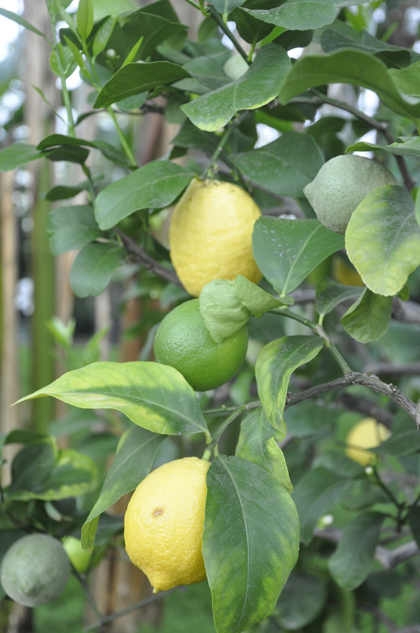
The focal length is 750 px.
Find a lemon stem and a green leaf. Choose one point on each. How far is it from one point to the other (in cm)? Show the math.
Lemon stem: pixel (319, 333), depth: about 48.3 cm
Green leaf: pixel (132, 395), depth: about 45.5 cm
Gap in the image plane: about 12.4 cm
Depth gap = 48.3 - 45.5 = 2.8 cm
Straight-line distance = sqrt(gap in the image plane^2 + depth gap^2) = sqrt(12.4^2 + 2.8^2) = 12.7 cm
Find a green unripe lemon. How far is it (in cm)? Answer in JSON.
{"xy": [344, 188], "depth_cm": 43.2}
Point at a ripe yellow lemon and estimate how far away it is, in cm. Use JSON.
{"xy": [168, 524], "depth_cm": 43.7}
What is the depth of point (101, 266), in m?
0.599
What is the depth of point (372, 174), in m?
0.438
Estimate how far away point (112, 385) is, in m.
0.453
